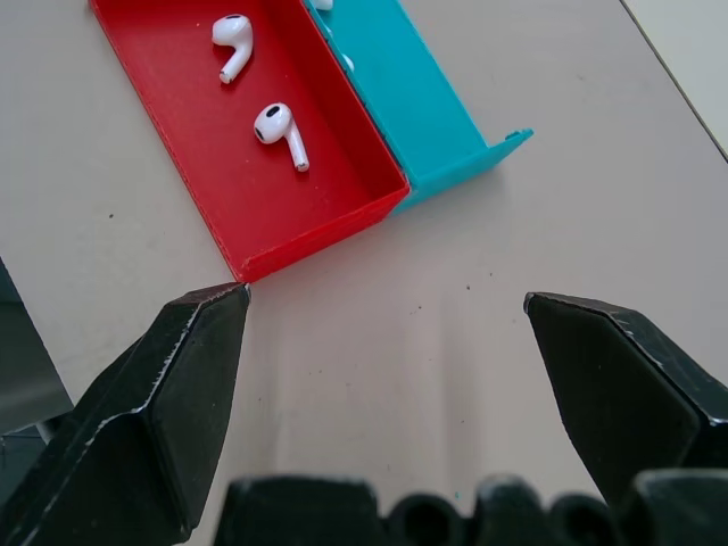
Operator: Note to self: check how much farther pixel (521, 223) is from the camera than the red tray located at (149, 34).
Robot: Pixel (521, 223) sits 1.2 inches further back.
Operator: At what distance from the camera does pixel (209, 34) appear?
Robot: I'd estimate 8.1 inches.
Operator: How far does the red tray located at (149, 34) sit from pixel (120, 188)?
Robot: Roughly 2.9 inches.
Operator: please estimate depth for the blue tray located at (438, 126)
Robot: 8.9 inches.
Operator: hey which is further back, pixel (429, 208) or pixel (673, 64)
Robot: Pixel (673, 64) is further away.
